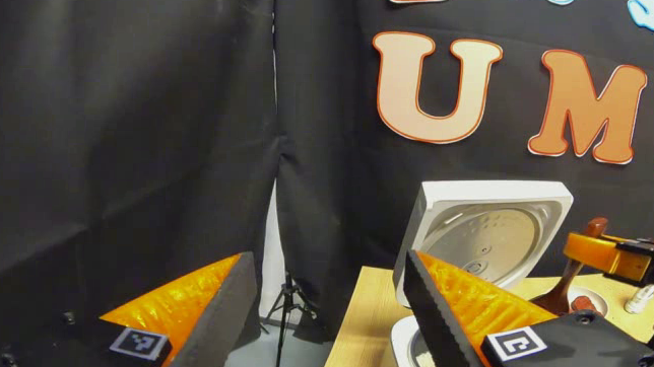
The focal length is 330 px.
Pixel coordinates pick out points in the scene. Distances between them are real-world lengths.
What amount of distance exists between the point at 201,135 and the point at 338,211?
0.526 meters

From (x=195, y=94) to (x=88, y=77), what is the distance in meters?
0.241

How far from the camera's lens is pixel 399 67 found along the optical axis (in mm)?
738

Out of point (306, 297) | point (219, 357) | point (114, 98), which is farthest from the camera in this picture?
point (306, 297)

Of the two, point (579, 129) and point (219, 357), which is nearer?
point (219, 357)

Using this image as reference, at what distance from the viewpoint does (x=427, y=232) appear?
374mm

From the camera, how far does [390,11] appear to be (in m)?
0.688

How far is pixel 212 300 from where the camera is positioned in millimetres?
114

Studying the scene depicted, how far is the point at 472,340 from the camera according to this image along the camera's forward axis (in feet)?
0.279

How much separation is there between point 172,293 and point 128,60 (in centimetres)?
41.8

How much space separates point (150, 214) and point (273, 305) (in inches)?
35.32

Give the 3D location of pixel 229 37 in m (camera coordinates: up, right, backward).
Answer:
(0.343, -0.212, -0.597)

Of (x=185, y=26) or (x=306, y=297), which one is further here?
(x=306, y=297)

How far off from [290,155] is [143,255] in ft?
1.785

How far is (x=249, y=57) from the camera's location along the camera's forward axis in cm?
70.1

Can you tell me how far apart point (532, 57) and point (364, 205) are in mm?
654

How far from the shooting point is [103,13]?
0.299 metres

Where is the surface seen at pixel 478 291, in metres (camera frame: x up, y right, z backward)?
(-0.052, 0.059, -0.115)

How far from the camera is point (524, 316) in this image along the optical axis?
0.299ft

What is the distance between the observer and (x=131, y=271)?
1.526ft

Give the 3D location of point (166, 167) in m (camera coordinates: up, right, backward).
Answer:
(0.020, -0.278, -0.515)

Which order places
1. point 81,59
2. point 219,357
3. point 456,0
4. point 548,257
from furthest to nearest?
point 548,257 > point 456,0 > point 81,59 > point 219,357

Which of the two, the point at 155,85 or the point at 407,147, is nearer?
the point at 155,85
